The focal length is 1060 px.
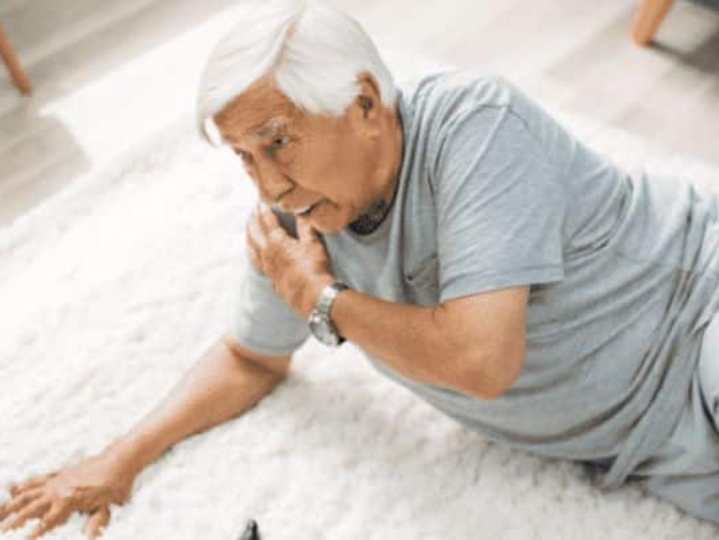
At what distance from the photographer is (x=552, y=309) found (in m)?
1.15

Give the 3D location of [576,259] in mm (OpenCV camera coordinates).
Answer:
(233, -11, 1118)

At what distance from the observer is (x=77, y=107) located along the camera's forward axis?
7.06ft

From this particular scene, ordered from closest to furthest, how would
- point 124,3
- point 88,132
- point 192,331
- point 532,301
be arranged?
point 532,301 → point 192,331 → point 88,132 → point 124,3

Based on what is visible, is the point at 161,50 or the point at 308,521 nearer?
the point at 308,521

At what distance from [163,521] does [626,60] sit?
1426 mm

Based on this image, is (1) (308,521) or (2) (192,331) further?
(2) (192,331)

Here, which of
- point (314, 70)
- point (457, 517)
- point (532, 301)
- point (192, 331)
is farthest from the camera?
point (192, 331)

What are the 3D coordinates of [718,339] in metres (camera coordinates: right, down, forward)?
(0.40, 0.08, 1.15)

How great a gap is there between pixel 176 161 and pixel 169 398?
0.64 m

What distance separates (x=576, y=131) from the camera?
2016 millimetres

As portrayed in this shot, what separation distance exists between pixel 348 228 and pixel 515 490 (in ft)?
1.56

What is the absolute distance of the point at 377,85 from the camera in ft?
3.28

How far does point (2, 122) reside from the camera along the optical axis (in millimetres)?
2130

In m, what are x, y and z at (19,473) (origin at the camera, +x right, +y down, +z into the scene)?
(-0.45, 0.27, 1.46)

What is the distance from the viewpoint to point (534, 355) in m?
1.19

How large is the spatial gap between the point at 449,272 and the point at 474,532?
476 millimetres

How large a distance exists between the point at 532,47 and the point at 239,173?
29.5 inches

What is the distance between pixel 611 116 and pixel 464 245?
119 centimetres

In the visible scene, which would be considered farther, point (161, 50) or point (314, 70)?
point (161, 50)

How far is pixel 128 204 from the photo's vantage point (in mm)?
1891

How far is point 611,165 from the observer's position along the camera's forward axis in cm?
118

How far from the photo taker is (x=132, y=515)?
140 cm
